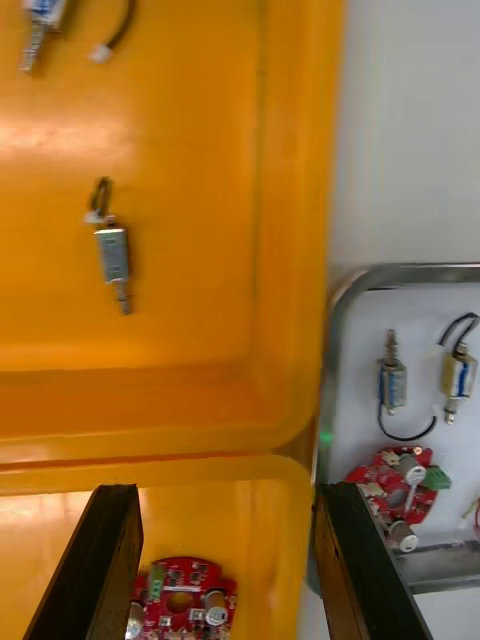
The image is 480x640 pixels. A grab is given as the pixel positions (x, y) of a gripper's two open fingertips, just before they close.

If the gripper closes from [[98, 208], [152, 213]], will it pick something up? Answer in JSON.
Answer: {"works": false, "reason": "slips"}

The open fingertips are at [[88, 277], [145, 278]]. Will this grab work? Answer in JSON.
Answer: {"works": true}

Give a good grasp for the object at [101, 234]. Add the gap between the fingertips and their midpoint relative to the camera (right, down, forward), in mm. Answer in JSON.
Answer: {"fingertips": [[87, 274], [149, 265]], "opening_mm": 36, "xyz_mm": [-65, -24, 230]}

